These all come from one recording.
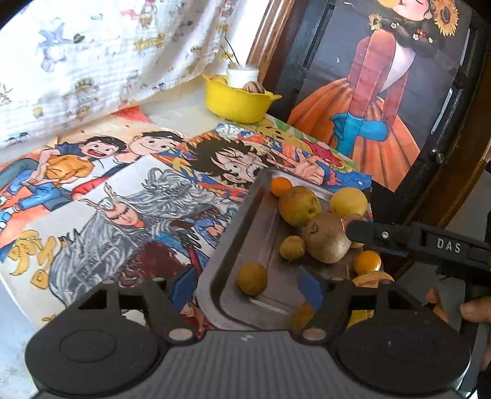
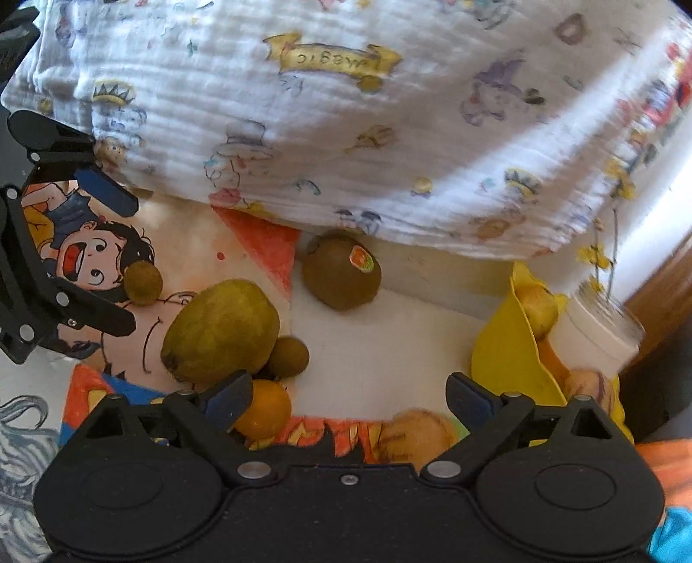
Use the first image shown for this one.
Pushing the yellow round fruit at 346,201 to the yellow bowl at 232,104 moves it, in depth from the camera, farther
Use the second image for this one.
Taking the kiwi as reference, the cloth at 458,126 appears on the right side in the photo.
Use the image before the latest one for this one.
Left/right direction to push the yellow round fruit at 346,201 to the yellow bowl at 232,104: left.
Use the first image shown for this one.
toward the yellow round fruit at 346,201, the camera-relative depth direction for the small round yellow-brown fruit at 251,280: farther
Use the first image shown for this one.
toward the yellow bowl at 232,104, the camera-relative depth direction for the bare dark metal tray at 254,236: farther
